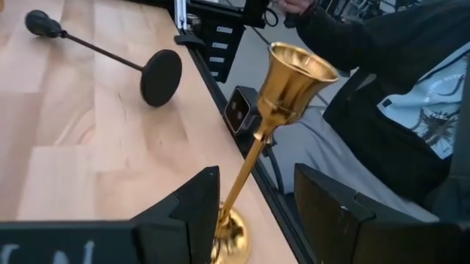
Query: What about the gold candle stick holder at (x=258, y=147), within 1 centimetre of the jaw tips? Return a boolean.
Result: False
